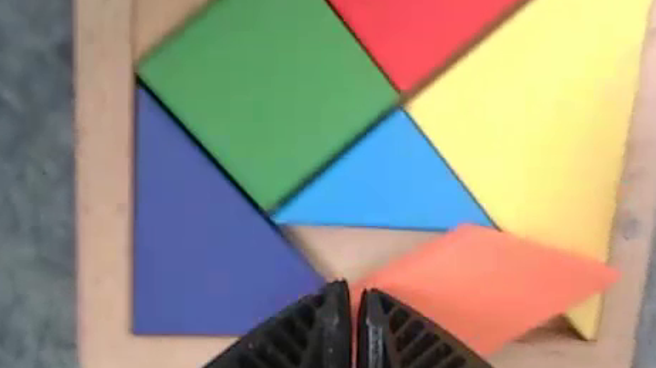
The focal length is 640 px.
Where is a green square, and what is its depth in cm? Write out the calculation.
Pixel: (269, 76)
Opposite edges: (205, 7), (332, 159)
Span in pixels = sqrt((332 - 205)^2 + (159 - 7)^2) = 198 px
True span ≈ 3.6 cm
Depth = focal length * true span / span in pixels = 640 * 3.6 / 198 = 11.6 cm
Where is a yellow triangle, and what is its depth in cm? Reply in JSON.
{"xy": [574, 104], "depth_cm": 13.6}
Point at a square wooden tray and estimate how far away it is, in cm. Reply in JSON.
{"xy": [102, 147], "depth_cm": 11.9}
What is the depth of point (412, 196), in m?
0.132
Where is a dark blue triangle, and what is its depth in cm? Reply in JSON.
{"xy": [198, 237], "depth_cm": 12.6}
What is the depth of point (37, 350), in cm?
13.4
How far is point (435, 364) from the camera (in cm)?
10.9
